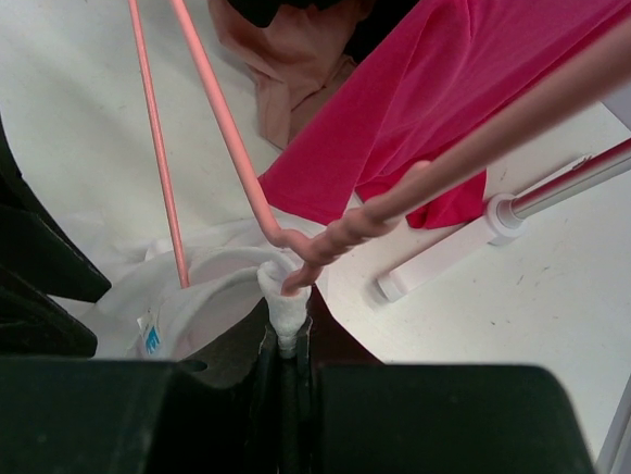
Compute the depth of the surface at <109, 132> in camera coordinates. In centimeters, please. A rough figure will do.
42
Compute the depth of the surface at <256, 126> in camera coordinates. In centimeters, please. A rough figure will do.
46
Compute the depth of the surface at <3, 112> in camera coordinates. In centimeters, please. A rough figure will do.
39
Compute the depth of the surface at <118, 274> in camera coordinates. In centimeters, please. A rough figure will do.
38
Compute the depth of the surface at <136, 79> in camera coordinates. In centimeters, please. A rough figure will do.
44
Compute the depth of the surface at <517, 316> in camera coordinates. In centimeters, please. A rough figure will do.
50
